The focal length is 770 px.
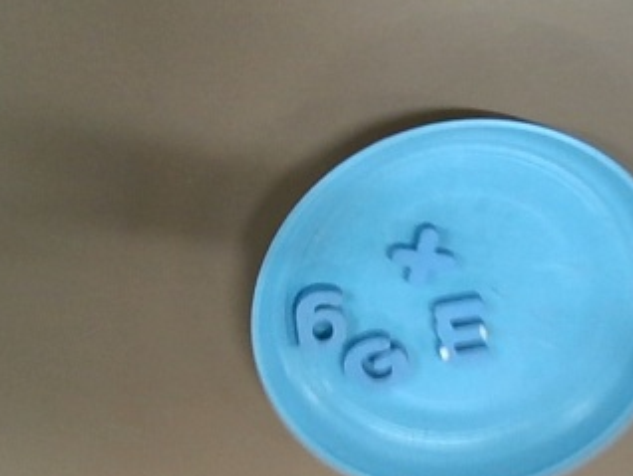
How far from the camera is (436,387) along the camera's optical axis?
38.0 cm

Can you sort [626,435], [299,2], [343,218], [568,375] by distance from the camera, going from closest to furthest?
[299,2]
[343,218]
[568,375]
[626,435]

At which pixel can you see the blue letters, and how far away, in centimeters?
(422, 253), 34.6 centimeters

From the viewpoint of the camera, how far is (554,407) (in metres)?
0.38

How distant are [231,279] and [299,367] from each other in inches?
2.08

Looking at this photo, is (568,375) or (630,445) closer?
(568,375)

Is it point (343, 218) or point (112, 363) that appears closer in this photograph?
point (343, 218)

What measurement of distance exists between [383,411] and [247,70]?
17.8cm

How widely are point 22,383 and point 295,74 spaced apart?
0.21 metres

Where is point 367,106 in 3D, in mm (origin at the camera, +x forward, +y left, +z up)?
(333, -22, 56)

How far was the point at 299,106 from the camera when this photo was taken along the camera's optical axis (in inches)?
13.16

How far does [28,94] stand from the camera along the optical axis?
13.23 inches

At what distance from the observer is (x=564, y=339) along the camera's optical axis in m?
0.37

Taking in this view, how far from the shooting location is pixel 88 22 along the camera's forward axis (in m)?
0.32

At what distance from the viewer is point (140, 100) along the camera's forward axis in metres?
0.34

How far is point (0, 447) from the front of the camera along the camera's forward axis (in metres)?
0.41

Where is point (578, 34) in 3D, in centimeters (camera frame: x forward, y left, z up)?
(31.8, -11.0, 8.5)

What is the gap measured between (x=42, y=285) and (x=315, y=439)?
0.486 feet
